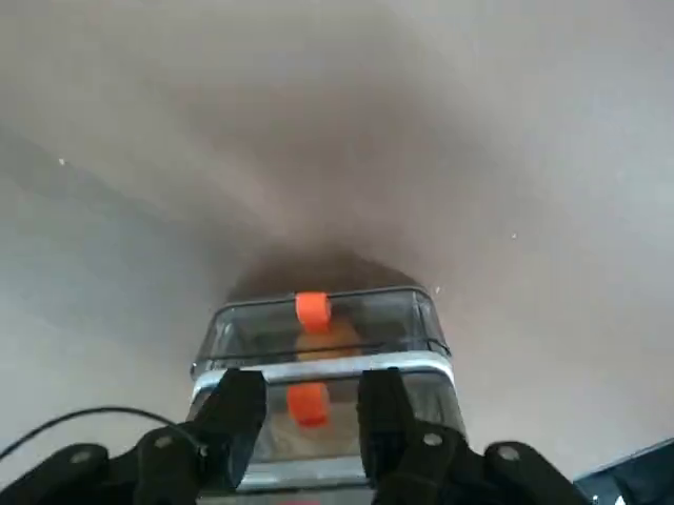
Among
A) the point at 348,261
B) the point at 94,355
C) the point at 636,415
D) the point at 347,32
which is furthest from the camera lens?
the point at 636,415

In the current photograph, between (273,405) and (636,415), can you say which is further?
(636,415)

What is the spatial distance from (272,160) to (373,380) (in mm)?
113

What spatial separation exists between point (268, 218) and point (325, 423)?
102mm

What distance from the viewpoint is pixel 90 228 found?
0.698 ft

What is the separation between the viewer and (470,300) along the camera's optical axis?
0.241 metres

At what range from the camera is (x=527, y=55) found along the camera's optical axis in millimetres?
164

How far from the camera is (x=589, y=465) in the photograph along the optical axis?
0.351 metres

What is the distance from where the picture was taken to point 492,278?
231 millimetres

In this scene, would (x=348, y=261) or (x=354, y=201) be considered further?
(x=348, y=261)

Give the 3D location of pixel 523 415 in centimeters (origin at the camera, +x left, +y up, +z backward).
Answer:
(-14.0, -12.1, -30.8)

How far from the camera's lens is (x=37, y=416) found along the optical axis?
31.0 cm

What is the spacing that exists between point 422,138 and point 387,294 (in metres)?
0.087

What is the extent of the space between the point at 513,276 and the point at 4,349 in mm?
326

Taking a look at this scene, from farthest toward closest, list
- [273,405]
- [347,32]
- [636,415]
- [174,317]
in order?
[636,415], [174,317], [273,405], [347,32]

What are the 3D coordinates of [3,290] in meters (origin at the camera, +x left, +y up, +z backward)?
(0.198, -0.020, -0.238)

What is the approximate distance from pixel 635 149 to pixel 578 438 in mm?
247

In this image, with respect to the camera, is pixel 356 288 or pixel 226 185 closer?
pixel 226 185

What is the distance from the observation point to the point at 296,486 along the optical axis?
14.8 centimetres

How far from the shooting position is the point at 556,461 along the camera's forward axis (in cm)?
34.7

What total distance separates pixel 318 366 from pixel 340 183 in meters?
0.088

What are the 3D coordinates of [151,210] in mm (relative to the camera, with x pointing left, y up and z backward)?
(96, 23, -207)

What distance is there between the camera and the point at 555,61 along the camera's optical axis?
16.5 centimetres
